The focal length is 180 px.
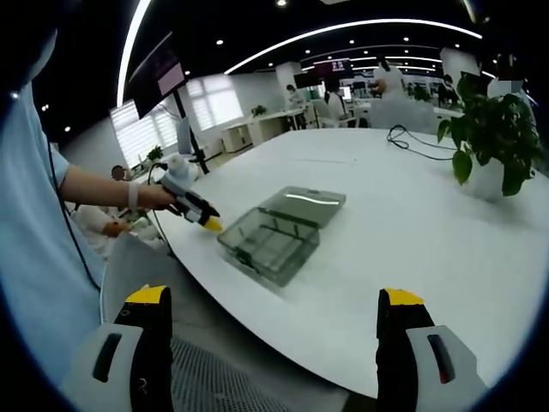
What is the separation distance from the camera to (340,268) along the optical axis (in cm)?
26.1

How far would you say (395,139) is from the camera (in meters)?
0.688

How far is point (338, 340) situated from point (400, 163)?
561 millimetres

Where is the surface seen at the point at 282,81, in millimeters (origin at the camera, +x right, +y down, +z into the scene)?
(226, -4039, 4653)

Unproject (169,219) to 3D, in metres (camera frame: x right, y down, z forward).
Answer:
(-0.389, 0.034, 0.585)

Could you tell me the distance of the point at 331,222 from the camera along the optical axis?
1.167ft

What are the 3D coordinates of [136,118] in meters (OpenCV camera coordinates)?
(-3.440, -2.281, 3.081)

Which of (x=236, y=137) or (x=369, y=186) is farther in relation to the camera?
(x=236, y=137)

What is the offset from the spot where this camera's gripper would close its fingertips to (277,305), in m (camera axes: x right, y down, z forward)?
(-0.001, 0.076, 0.112)

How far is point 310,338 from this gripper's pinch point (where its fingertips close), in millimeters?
121

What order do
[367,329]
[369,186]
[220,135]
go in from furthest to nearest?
[220,135] > [369,186] > [367,329]

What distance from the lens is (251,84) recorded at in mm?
4815

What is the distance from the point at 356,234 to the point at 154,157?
3513 mm

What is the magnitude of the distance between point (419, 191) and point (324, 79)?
8.571ft

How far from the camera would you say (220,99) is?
14.358ft

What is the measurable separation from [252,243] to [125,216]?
378.1 centimetres

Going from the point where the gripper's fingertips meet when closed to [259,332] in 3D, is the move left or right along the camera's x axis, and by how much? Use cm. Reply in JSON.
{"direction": "left", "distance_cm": 2.6}

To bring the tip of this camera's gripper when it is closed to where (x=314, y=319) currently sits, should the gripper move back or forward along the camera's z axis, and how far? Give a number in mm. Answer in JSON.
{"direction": "forward", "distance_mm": 79}

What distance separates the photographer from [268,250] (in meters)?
0.337

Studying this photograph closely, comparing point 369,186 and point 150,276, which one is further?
point 369,186

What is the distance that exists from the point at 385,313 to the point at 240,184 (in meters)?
0.635

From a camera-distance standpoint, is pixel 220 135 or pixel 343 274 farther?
pixel 220 135

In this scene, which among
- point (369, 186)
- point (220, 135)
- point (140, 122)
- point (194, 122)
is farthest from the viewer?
point (220, 135)

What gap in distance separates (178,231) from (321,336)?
47.7 centimetres

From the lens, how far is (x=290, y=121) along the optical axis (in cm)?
378.5

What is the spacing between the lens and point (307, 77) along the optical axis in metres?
2.937

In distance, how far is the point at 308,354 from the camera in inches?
6.49
